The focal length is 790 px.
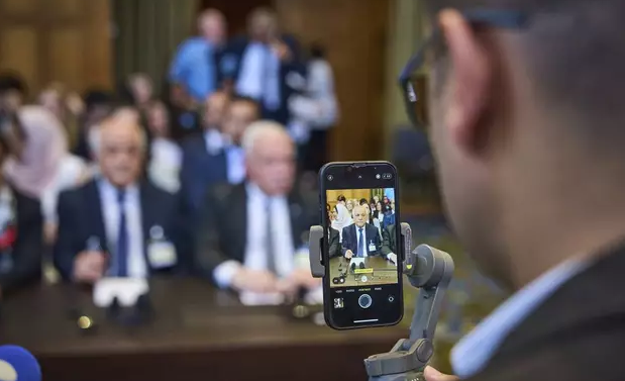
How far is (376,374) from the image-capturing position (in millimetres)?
703

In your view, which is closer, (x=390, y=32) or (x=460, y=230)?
(x=460, y=230)

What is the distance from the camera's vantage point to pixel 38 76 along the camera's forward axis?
749 centimetres

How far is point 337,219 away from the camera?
77 centimetres

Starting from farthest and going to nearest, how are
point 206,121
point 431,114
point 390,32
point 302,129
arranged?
point 390,32 → point 302,129 → point 206,121 → point 431,114

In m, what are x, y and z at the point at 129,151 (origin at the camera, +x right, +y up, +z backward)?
(-0.66, 0.14, -2.81)

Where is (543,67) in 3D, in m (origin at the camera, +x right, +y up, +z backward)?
(0.15, 0.08, -0.52)

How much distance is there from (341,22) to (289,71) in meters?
2.19

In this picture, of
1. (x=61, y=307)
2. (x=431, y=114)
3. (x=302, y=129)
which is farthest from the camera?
(x=302, y=129)

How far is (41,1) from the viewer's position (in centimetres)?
742

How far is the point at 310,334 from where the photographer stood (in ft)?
6.18

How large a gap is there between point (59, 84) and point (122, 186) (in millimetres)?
4918

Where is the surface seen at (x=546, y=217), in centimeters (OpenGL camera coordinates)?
(16, -2, -54)

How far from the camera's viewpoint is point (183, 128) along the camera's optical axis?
5.27 m

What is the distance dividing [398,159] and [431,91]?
641cm

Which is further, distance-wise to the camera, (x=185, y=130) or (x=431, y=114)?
(x=185, y=130)

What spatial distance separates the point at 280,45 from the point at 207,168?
108 inches

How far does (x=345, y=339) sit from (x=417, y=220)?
4.45m

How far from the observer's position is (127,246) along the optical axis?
9.06ft

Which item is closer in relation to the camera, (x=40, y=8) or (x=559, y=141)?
(x=559, y=141)

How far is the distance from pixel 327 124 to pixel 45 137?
305cm

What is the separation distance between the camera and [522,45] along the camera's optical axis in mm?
526

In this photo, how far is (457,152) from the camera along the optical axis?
1.88 feet
